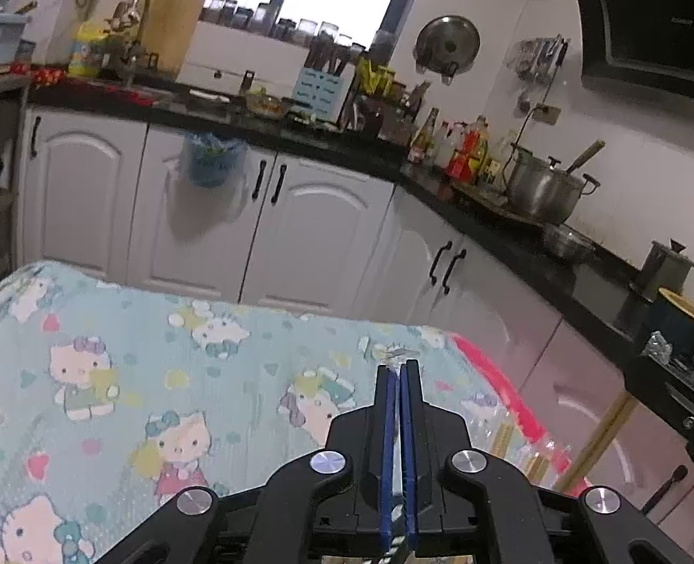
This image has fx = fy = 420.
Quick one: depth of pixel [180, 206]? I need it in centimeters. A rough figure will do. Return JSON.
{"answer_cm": 124}
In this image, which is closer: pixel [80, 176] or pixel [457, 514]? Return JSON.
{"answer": "pixel [457, 514]"}
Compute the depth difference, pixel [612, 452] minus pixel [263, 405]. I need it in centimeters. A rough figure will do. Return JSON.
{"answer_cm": 8}
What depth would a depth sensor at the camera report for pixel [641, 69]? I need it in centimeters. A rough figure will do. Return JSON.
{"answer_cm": 97}
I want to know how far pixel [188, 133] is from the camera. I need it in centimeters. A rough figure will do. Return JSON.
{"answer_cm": 114}
